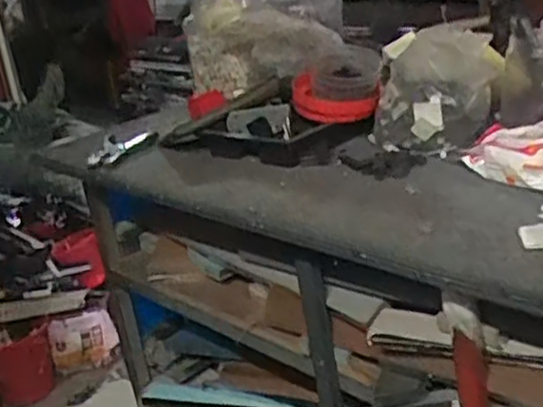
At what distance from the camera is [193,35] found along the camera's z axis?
4.188 ft

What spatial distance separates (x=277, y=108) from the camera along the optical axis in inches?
45.20

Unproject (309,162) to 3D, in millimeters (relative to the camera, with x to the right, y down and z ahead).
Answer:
(56, -60, 1056)

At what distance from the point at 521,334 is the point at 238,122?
533 mm

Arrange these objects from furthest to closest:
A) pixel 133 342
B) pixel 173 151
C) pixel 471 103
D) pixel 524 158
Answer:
pixel 133 342
pixel 173 151
pixel 471 103
pixel 524 158

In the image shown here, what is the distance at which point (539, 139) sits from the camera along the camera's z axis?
2.840 feet

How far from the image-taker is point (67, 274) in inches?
88.08

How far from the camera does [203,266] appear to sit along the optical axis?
1239 millimetres

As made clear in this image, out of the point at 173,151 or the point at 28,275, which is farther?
the point at 28,275

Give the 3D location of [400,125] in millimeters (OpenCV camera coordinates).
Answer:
(187, -112, 1044)

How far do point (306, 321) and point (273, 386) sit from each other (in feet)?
0.856

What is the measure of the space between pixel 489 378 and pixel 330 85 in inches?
19.96

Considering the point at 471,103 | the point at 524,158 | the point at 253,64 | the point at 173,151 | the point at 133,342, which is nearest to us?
the point at 524,158

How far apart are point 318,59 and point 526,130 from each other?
0.369 m

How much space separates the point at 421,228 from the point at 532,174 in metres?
0.145

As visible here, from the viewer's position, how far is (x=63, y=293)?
222.3 centimetres

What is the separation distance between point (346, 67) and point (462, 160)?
0.282 m

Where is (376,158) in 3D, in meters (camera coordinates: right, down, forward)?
(0.147, -0.064, 1.017)

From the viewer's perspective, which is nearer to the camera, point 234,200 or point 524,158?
point 524,158

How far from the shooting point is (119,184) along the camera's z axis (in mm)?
1088

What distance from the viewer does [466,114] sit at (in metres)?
1.003

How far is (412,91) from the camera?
3.340 feet

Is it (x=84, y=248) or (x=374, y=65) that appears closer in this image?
(x=374, y=65)
